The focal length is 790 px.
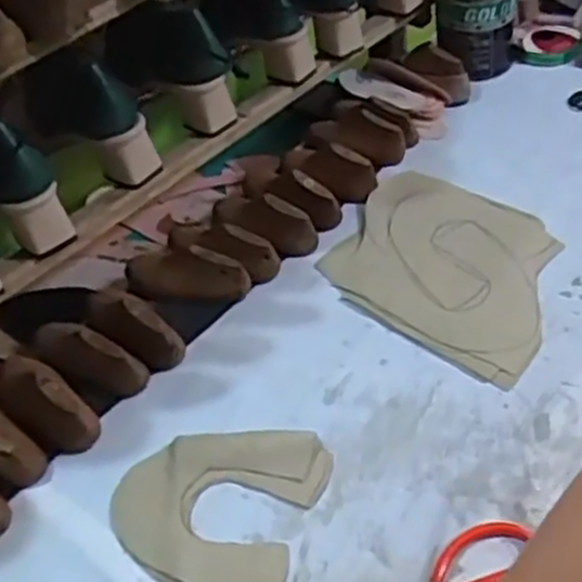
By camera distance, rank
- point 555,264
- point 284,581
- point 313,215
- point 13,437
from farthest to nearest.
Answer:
1. point 313,215
2. point 555,264
3. point 13,437
4. point 284,581

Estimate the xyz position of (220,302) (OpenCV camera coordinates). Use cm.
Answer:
(-7.1, 1.2, 84.5)

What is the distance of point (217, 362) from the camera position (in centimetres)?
80.6

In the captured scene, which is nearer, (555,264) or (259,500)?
(259,500)

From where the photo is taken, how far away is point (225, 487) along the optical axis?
0.706m

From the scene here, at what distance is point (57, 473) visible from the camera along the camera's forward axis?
0.750m

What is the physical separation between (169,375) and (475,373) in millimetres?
301

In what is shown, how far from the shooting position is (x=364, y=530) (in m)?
0.657

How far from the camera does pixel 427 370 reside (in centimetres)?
76.0

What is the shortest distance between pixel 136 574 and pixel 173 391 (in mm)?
182

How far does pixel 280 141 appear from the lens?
1.248 meters

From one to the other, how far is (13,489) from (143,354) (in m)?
0.165

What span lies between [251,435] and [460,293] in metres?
0.254

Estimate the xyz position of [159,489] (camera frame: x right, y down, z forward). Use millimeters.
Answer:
(-110, 172, 713)

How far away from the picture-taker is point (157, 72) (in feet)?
3.010

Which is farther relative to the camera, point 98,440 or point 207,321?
point 207,321

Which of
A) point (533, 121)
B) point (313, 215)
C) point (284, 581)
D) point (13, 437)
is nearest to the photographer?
point (284, 581)

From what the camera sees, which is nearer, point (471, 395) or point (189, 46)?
point (471, 395)

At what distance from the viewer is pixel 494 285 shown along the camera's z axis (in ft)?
2.649

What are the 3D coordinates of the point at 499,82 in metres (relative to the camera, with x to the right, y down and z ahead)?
(0.293, -0.293, 1.071)

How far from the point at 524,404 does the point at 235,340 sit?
297 millimetres

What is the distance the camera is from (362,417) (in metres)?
0.732

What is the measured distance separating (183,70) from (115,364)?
13.49 inches
